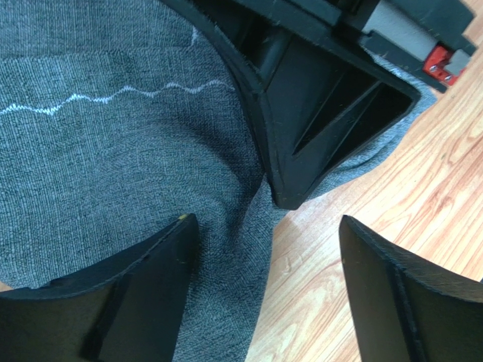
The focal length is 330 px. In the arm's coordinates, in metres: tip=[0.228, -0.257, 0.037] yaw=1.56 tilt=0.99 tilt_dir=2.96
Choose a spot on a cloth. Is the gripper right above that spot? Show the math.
Cloth: pixel (98, 145)
Going straight down, the gripper lands at: (263, 224)
Error right in the picture ≈ -0.078 m
Error up in the picture ≈ 0.037 m
Picture right, in the arm's axes = (cos(yaw), sin(yaw)) = (cos(1.56), sin(1.56)) = (0.011, 1.000)
Picture up, in the arm's axes = (-sin(yaw), cos(yaw)) = (-1.000, 0.011)
Move = error right · picture right + error up · picture up = -0.078 · (0.011, 1.000) + 0.037 · (-1.000, 0.011) = (-0.038, -0.078) m
New position = tip + move = (0.228, -0.257) + (-0.038, -0.078) = (0.190, -0.335) m
Distance to move = √((-0.038)² + (-0.078)²) = 0.087 m
Lined up (within 0.02 m)? 0.087 ≥ 0.02, so no
